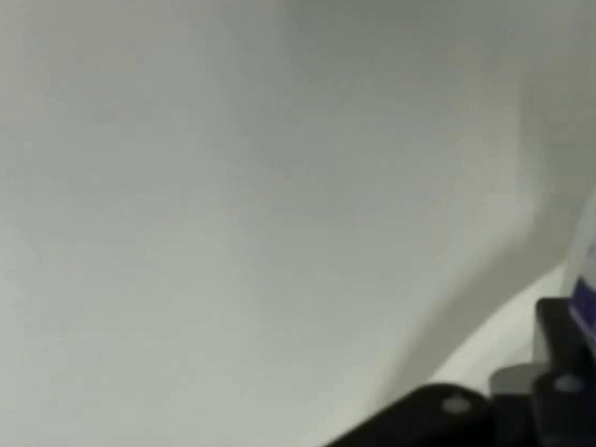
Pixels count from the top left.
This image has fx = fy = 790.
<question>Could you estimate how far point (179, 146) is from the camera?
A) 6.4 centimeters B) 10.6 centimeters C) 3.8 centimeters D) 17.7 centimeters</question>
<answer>D) 17.7 centimeters</answer>
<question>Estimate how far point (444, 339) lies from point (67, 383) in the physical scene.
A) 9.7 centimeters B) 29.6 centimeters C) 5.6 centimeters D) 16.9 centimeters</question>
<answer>A) 9.7 centimeters</answer>
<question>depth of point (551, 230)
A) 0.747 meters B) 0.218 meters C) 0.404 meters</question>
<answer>B) 0.218 meters</answer>
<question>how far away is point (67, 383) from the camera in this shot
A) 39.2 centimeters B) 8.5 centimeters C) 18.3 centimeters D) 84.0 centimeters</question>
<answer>C) 18.3 centimeters</answer>
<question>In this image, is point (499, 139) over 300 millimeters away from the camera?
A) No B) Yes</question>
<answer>A) No</answer>
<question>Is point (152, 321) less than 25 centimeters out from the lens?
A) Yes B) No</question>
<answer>A) Yes</answer>
